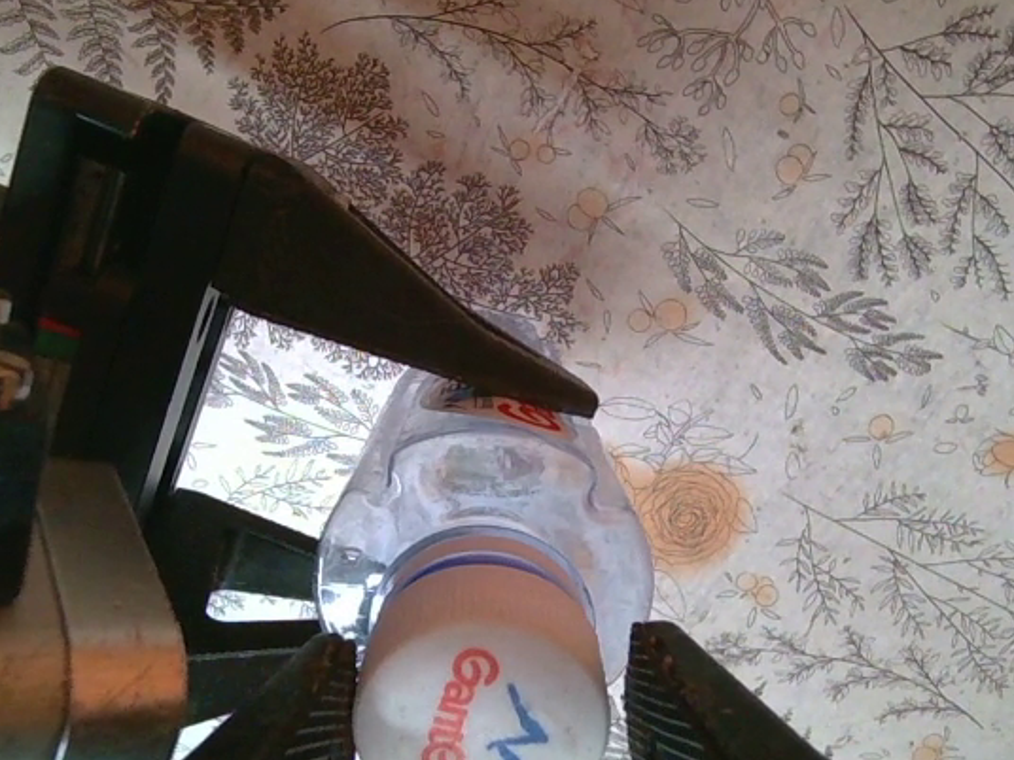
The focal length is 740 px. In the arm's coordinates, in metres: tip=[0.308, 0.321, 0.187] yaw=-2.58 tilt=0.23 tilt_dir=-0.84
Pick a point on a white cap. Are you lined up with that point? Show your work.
White cap: pixel (477, 730)
Where the gripper would land: (495, 661)
Error right in the picture ≈ -0.002 m
Error up in the picture ≈ -0.003 m
Picture right, in the arm's axes = (cos(yaw), sin(yaw)) = (cos(-2.58), sin(-2.58)) = (-0.846, -0.533)
Picture up, in the arm's axes = (-sin(yaw), cos(yaw)) = (0.533, -0.846)
Move = error right × picture right + error up × picture up = -0.002 × (-0.846, -0.533) + (-0.003) × (0.533, -0.846) = (0.000, 0.004) m
Target = tip + move = (0.308, 0.321) + (0.000, 0.004) = (0.308, 0.325) m
Distance to move = √(0.000² + 0.004²) = 0.004 m
Lined up (within 0.02 m)? 0.004 < 0.02, so yes
